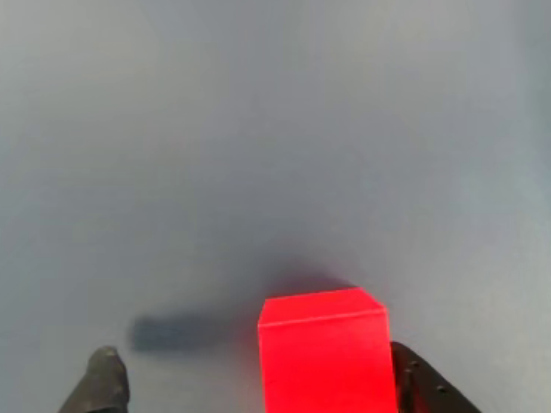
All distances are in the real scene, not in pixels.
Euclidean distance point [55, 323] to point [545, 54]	212 millimeters
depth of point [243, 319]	140 millimeters
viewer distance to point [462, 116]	133 millimeters
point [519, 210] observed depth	132 millimeters
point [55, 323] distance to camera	144 millimeters
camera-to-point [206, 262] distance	140 millimeters
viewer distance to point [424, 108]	134 millimeters
